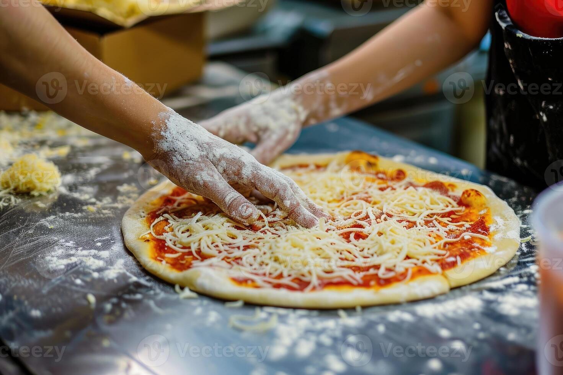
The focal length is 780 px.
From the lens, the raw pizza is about 27 in away.
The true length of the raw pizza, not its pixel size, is 14 in.
